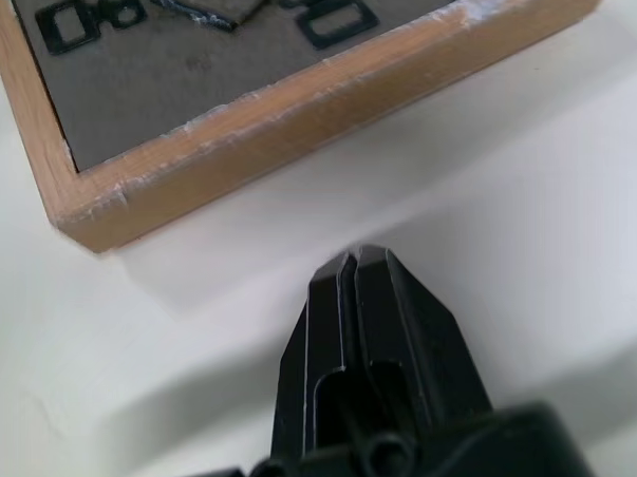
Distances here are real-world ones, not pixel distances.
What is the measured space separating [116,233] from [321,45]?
0.233ft

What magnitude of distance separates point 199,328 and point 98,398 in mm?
30

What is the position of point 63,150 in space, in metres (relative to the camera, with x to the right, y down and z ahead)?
(-0.060, -0.021, 0.096)

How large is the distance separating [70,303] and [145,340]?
24 millimetres

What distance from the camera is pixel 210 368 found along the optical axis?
102 mm

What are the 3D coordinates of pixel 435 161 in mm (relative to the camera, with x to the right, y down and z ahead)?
(32, -21, 115)

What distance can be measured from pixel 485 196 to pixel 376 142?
0.03 metres

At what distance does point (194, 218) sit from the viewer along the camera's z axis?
114 mm

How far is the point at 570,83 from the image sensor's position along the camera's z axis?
121mm

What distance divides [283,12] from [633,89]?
101 millimetres

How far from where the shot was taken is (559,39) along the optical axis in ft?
0.41

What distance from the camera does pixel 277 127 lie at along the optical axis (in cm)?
10.0

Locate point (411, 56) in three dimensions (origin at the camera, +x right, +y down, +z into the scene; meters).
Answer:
(0.023, -0.044, 0.101)

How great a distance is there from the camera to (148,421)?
0.322ft

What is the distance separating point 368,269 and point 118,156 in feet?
0.21

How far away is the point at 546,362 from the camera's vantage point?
3.76 inches

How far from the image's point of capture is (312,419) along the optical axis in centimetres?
6.1

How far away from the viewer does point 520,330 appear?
0.10 metres
